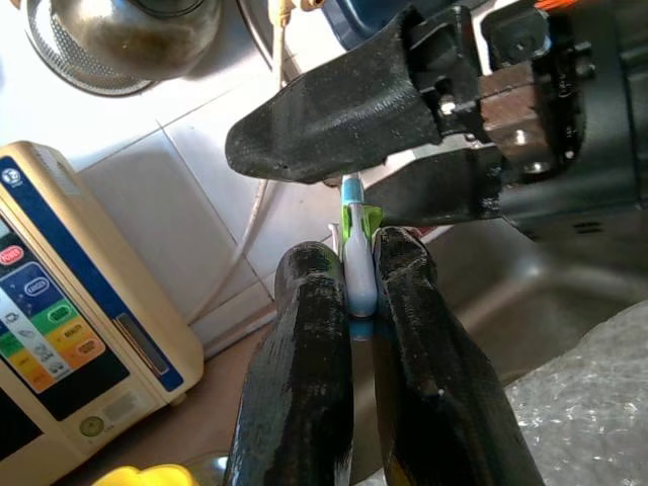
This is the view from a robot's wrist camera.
What distance separates point x=110, y=455 from point x=187, y=164?
A) 16 centimetres
B) 74 centimetres
C) 163 centimetres
D) 34 centimetres

D) 34 centimetres

Estimate depth: point x=110, y=455.
A) 86 centimetres
B) 39 centimetres

B) 39 centimetres

the depth at point x=380, y=306?
A) 8 centimetres
B) 15 centimetres

A) 8 centimetres

Depth comparison between point x=50, y=255 and point x=190, y=80: which is farther?
A) point x=50, y=255
B) point x=190, y=80

B) point x=190, y=80

What's the depth of point x=187, y=164 in this frame?
A) 196 centimetres
B) 102 centimetres
C) 53 centimetres

C) 53 centimetres

Let me know the depth of point x=644, y=166.
A) 1 centimetre
B) 8 centimetres
C) 5 centimetres
D) 3 centimetres

B) 8 centimetres

